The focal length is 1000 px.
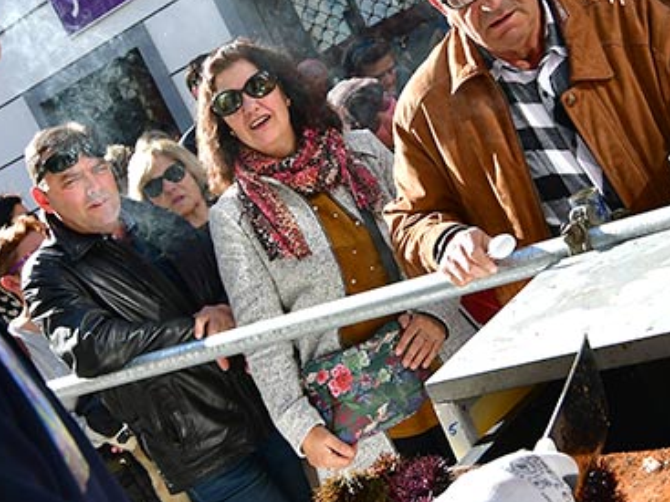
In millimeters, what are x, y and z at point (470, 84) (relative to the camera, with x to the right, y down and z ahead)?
(430, -528, 3158)

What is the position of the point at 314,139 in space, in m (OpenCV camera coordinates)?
(-0.08, -0.43, 3.82)

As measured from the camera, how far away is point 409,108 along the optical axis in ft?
10.8

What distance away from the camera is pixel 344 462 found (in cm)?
356

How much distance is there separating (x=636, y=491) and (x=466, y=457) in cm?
56

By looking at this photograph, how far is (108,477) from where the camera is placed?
50.2 inches

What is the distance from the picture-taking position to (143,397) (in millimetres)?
4090

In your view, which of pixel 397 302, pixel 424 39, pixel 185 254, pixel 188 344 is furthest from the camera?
pixel 424 39

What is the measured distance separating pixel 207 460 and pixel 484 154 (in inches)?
69.4

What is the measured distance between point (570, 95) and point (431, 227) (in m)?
0.59

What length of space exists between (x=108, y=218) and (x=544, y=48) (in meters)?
1.91

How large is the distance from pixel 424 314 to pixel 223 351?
756mm

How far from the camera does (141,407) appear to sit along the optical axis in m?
4.09

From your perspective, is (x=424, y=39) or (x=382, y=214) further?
(x=424, y=39)

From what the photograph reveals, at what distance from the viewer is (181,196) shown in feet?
14.8

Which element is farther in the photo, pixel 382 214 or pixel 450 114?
pixel 382 214

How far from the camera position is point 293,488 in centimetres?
429

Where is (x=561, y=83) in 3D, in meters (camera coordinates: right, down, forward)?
(0.69, -0.51, 3.01)

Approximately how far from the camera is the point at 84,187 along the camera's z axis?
402cm

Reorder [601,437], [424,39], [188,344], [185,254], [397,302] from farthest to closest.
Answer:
[424,39] → [185,254] → [188,344] → [397,302] → [601,437]

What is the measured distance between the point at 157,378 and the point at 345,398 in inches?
35.6

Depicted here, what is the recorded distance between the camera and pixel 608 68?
298 centimetres

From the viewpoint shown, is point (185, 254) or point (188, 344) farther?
point (185, 254)
